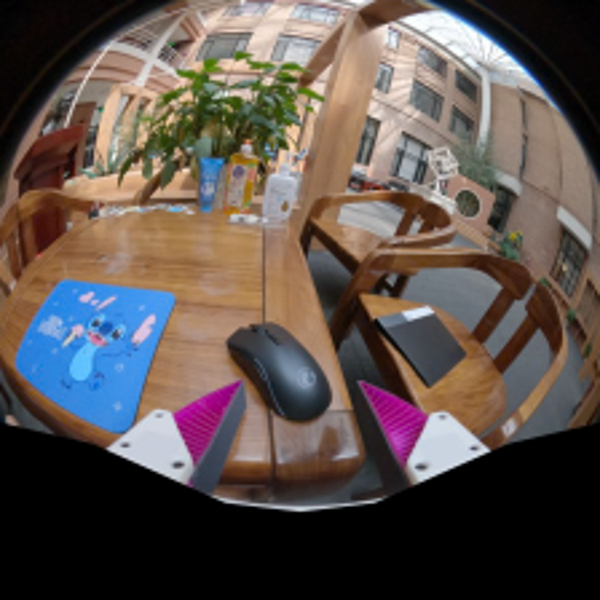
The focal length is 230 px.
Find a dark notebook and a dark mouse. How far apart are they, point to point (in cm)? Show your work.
Dark notebook: pixel (421, 338), depth: about 59.5 cm
Dark mouse: pixel (290, 381), depth: about 19.6 cm
Offset in the image plane: about 35.5 cm
Depth offset = 59.5 - 19.6 = 39.9 cm
Distance = sqrt(offset in the image plane^2 + depth offset^2) = sqrt(35.5^2 + 39.9^2) = 53.4 cm
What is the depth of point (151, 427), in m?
0.08
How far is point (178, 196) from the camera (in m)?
1.45
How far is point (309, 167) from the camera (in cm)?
158.2
